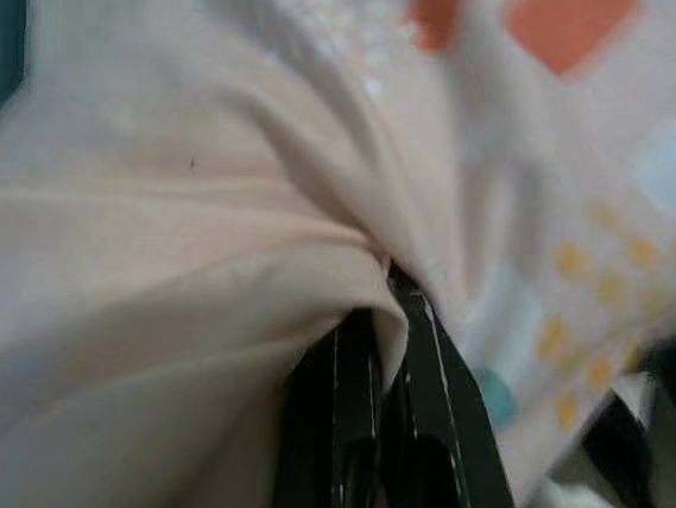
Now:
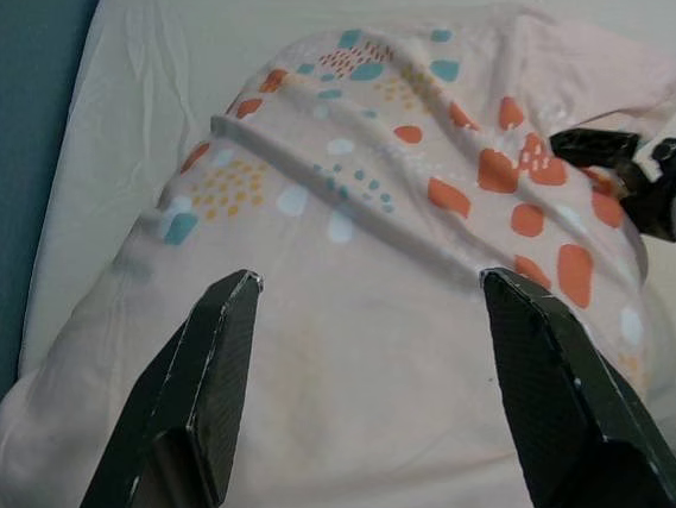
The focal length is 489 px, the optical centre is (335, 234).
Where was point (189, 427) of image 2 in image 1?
on the gripper
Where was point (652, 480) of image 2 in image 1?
on the gripper
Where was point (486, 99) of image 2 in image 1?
out of view
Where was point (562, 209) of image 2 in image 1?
out of view
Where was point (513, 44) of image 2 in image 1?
out of view
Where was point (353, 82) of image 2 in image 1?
out of view
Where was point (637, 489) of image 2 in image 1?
on the gripper
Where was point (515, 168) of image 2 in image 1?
out of view
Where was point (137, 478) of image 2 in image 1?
on the gripper
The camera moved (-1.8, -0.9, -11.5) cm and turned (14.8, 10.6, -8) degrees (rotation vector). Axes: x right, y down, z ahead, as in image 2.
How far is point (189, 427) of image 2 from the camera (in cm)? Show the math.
Same point in image 1: it moves with the camera, so can't triangulate
Estimated depth: about 6.8 cm
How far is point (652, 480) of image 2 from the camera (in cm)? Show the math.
Same point in image 1: it moves with the camera, so can't triangulate
Estimated depth: about 6.1 cm
